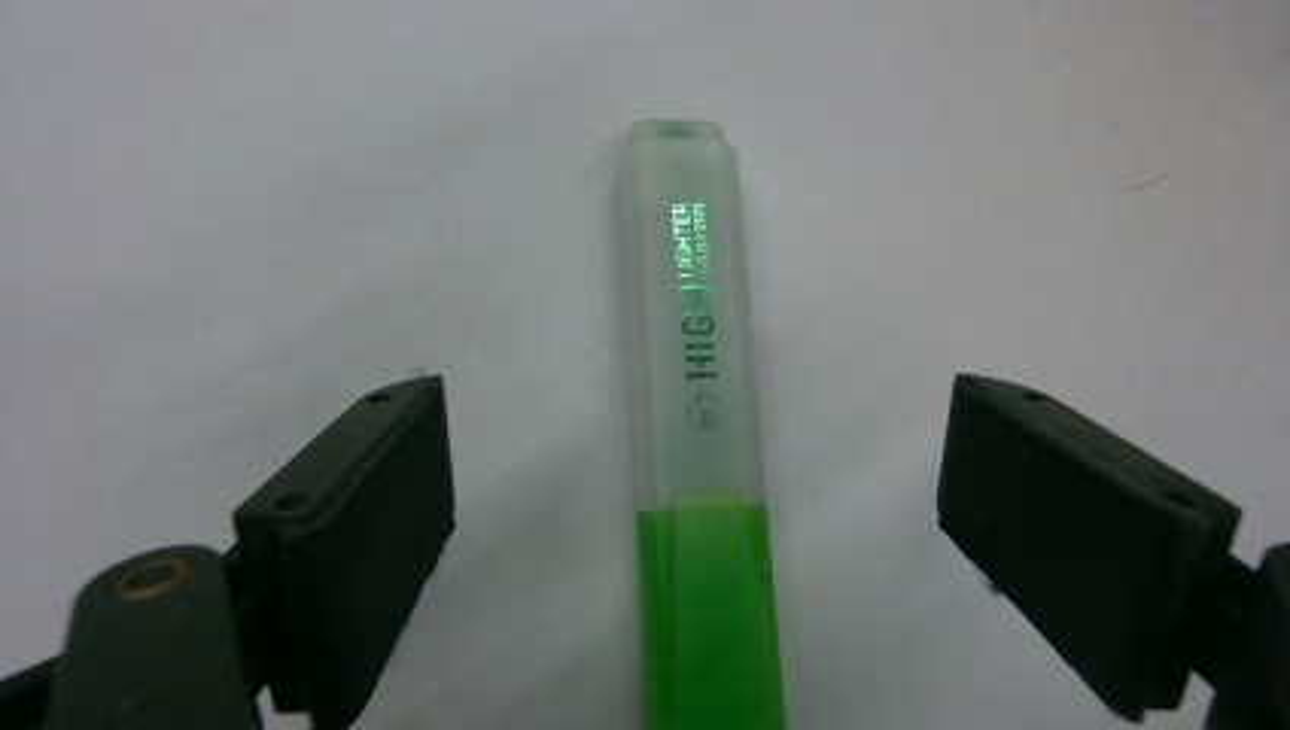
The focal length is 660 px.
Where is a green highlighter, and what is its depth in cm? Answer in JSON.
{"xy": [692, 305], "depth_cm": 12.9}
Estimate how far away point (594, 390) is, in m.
0.137
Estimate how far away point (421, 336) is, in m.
0.136
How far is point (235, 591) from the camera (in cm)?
6.2
